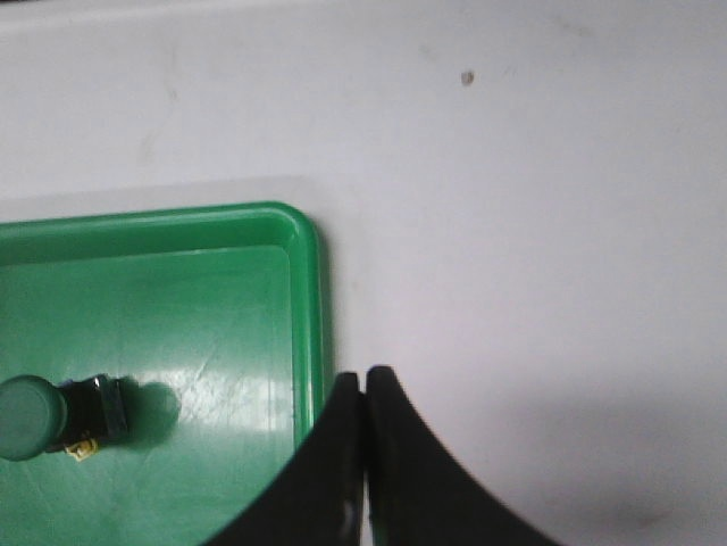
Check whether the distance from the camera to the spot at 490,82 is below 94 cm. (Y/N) Y.
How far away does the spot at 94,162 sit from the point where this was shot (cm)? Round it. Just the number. 39
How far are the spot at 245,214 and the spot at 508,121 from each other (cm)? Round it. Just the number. 18
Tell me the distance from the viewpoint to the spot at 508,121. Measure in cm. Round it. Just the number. 37
